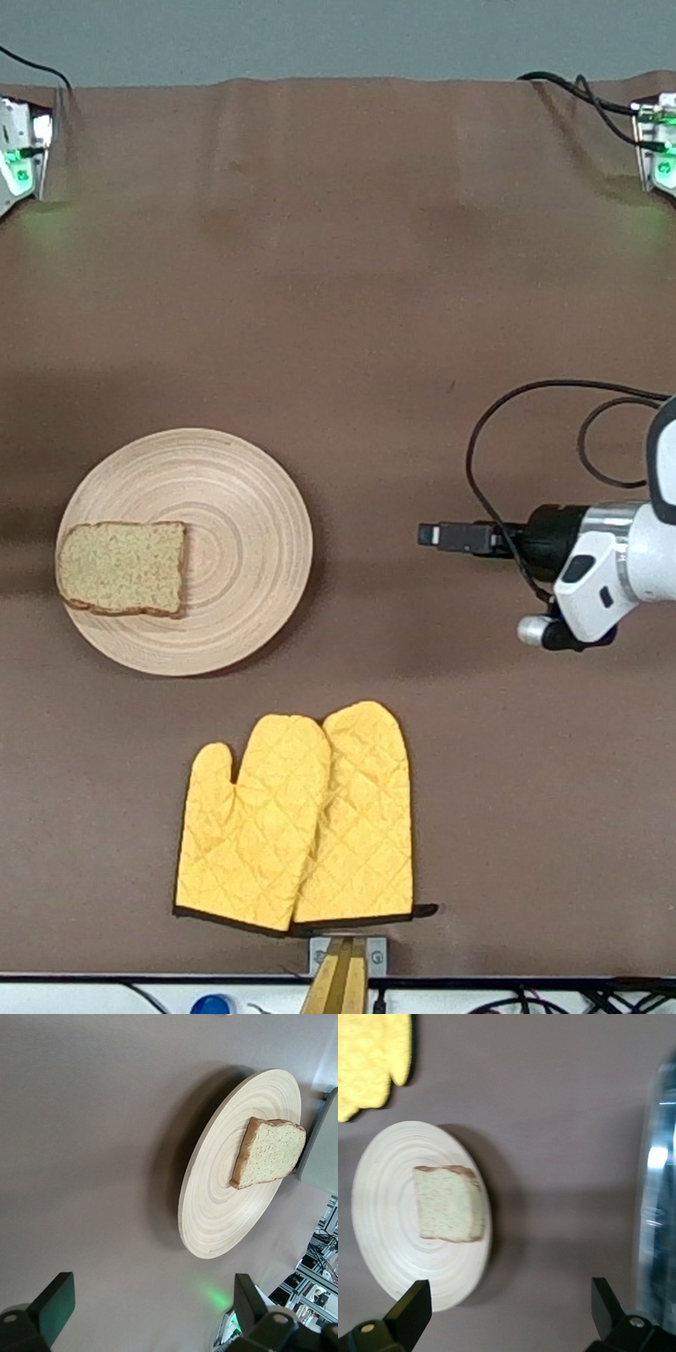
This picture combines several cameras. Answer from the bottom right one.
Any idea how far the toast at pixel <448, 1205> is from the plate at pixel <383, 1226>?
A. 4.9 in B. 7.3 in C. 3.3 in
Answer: B
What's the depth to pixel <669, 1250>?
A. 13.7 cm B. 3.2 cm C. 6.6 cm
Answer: A
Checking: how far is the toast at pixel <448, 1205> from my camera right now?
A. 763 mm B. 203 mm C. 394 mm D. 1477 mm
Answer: C
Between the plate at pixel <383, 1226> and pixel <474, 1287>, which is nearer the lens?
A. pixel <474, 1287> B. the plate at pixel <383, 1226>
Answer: A
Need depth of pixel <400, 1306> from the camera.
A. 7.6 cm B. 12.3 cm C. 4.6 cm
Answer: B
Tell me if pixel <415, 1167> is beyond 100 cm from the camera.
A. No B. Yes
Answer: A
